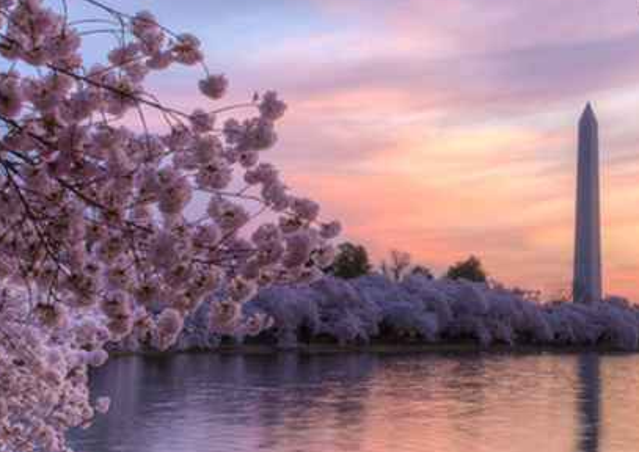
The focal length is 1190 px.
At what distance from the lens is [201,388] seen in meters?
32.0

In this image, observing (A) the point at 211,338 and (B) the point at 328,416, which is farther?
(A) the point at 211,338

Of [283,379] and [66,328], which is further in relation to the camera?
[283,379]

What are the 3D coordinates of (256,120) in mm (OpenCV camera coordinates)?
(-280, -474, 5315)

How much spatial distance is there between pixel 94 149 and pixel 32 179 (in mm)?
270

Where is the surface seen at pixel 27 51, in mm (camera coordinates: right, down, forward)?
(-1119, -672, 4593)

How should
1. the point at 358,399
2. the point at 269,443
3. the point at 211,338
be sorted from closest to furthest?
the point at 269,443
the point at 358,399
the point at 211,338

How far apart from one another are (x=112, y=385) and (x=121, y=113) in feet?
96.5

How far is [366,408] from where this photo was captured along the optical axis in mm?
26499

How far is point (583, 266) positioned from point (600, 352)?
538 inches

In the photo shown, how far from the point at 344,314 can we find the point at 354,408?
34662 mm

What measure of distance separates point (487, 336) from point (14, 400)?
208 ft

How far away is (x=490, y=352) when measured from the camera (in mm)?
67786

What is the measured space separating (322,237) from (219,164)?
63cm

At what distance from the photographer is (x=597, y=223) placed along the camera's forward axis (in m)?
62.3

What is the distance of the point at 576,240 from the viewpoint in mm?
62879

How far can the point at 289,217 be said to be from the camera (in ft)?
17.8

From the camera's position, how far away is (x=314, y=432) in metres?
21.8

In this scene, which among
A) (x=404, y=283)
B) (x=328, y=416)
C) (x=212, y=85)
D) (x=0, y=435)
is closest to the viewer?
(x=212, y=85)

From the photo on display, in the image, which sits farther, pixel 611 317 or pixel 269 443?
pixel 611 317

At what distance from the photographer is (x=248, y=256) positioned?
210 inches

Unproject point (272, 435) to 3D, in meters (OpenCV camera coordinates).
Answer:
(-0.82, 3.70, 21.31)

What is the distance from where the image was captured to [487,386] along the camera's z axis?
35322 mm
